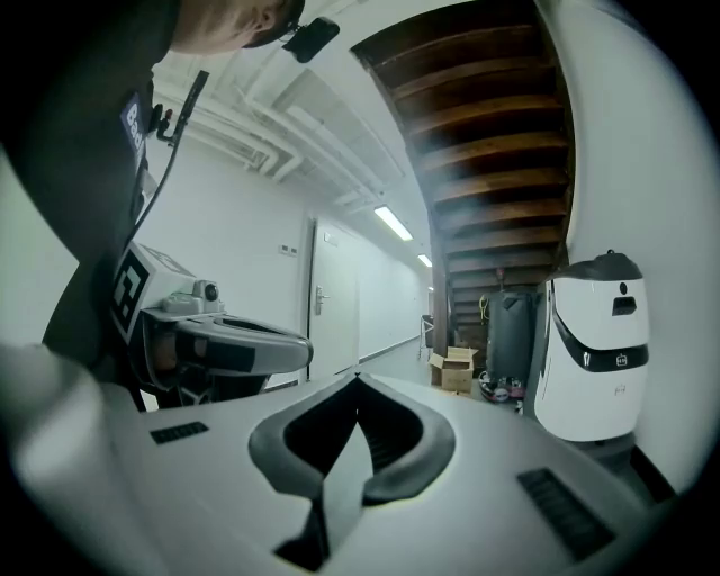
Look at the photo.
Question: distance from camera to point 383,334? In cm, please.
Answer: About 309.8 centimeters.

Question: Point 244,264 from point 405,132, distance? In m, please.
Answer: Looks like 1.664 meters.

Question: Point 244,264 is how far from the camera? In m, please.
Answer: Point 244,264 sits about 1.346 meters away.

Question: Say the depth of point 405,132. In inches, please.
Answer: Its depth is about 36.1 inches.

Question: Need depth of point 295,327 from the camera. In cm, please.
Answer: Depth: 170.7 centimeters.

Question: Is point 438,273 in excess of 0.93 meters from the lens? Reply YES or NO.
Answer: YES.

